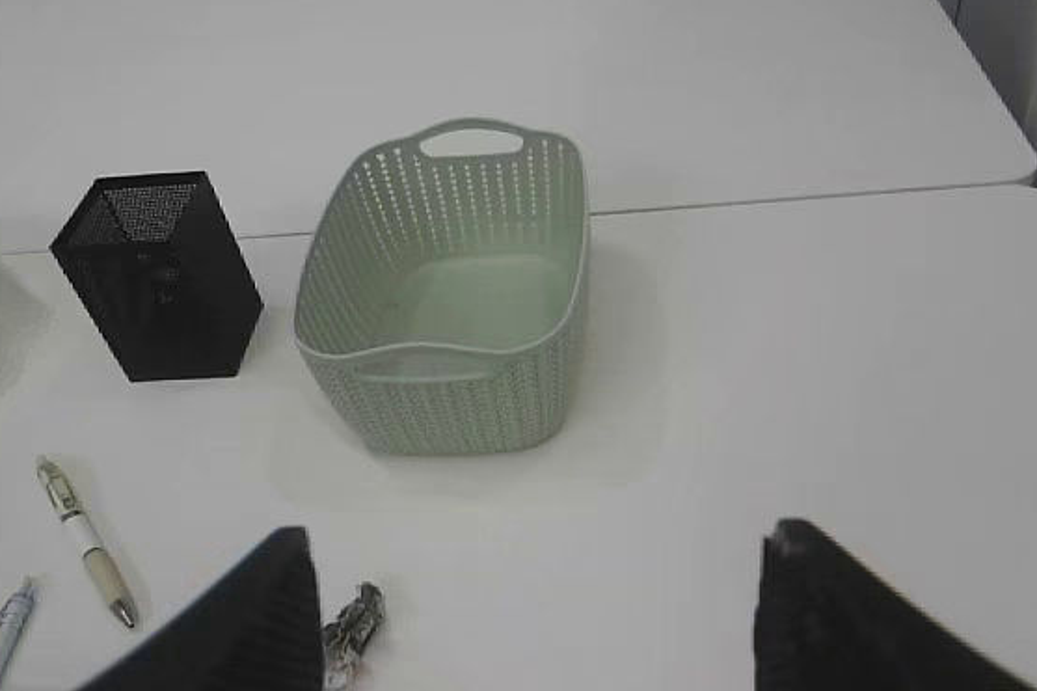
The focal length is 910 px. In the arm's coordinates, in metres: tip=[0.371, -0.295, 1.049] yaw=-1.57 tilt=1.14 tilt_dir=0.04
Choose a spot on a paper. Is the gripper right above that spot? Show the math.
Paper: pixel (352, 632)
Going straight down, the gripper lands: below the picture
Offset right in the picture ~ -0.107 m
Offset up in the picture ~ 0.123 m
Picture right, in the arm's axes = (cos(yaw), sin(yaw)) = (cos(-1.57), sin(-1.57)) = (0.001, -1.000)
Picture up, in the arm's axes = (-sin(yaw), cos(yaw)) = (1.000, 0.001)
Move = offset right * picture right + offset up * picture up = -0.107 * (0.001, -1.000) + 0.123 * (1.000, 0.001) = (0.123, 0.107) m
Target = tip + move = (0.371, -0.295) + (0.123, 0.107) = (0.494, -0.188) m
Distance to move = sqrt(0.123**2 + 0.107**2) = 0.163 m
Lined up (within 0.02 m)? 0.163 >= 0.02, so no
